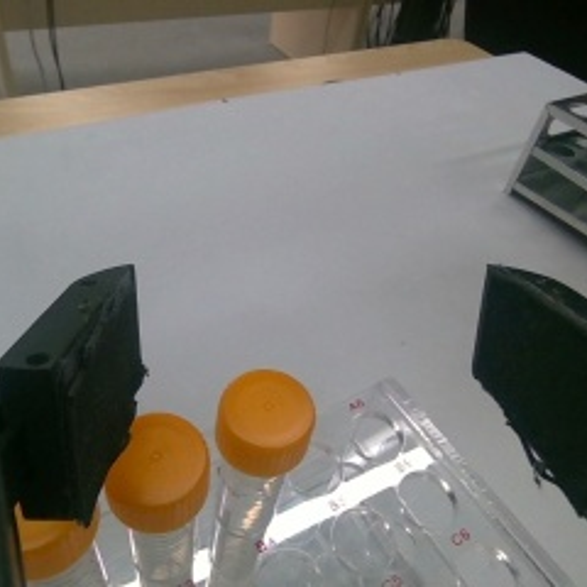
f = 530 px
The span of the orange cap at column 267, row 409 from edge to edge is 2.0 centimetres.
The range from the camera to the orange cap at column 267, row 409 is 11.2 centimetres.
